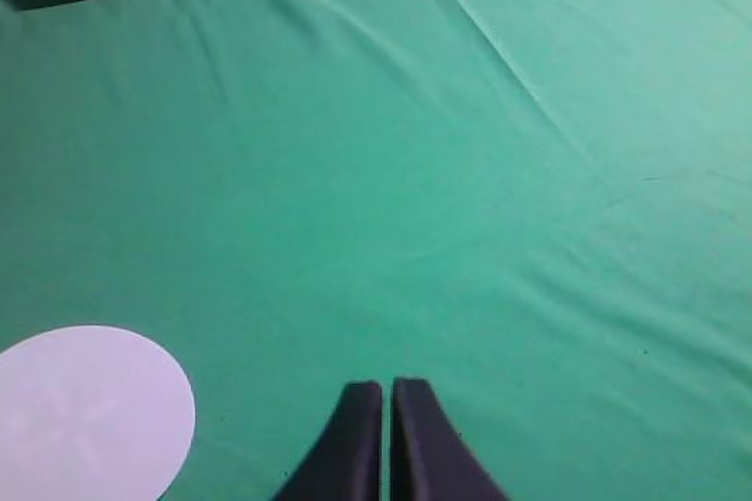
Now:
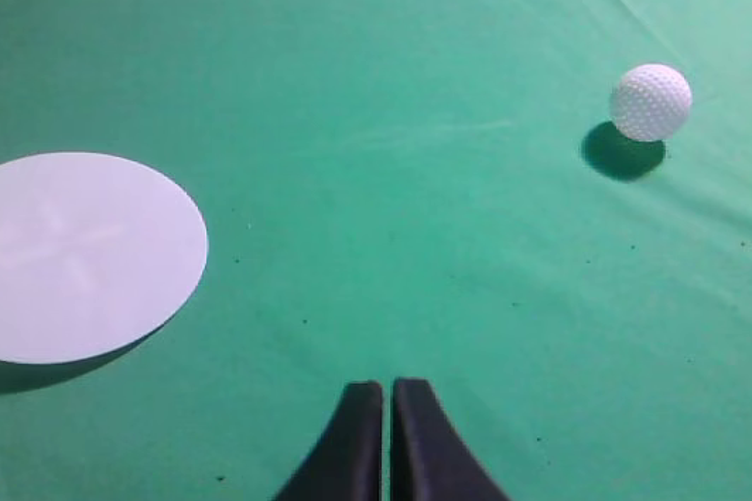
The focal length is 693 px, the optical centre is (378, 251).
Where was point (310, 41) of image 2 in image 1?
[262, 173]
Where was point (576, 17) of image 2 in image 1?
[497, 123]
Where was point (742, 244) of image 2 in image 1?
[644, 352]
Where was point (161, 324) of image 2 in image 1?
[163, 491]
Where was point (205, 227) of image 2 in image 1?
[190, 388]
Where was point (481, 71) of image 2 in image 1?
[417, 191]
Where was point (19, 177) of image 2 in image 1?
[20, 361]
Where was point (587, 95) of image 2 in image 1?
[510, 209]
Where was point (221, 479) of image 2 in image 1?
out of view
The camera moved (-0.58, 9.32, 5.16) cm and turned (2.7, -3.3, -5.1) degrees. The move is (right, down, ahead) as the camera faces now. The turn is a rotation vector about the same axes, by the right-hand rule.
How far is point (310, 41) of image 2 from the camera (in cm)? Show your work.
Same point in image 1: (262, 173)
Lens distortion: small
Corrected for the turn = (262, 173) rotated by (-2.7, 3.3, 5.1) degrees = (309, 198)
Disparity in y = 198 - 41 = 157 px
Pixels from centre = 198 - 251 = -53 px
Depth = (focal length · move down - pixels from centre · move ahead) / disparity = (693 · 9.32 - (-53) · 5.16) / 157 = (6458.76 - (-273.48)) / 157 = 6732.24 / 157 = 42.9 cm
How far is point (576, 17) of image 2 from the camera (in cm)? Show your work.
Same point in image 1: (497, 123)
Lens distortion: small
Corrected for the turn = (497, 123) rotated by (-2.7, 3.3, 5.1) degrees = (547, 168)
Disparity in y = 168 - 17 = 151 px
Pixels from centre = 168 - 251 = -83 px
Depth = (focal length · move down - pixels from centre · move ahead) / disparity = (693 · 9.32 - (-83) · 5.16) / 151 = (6458.76 - (-428.28)) / 151 = 6887.04 / 151 = 45.6 cm
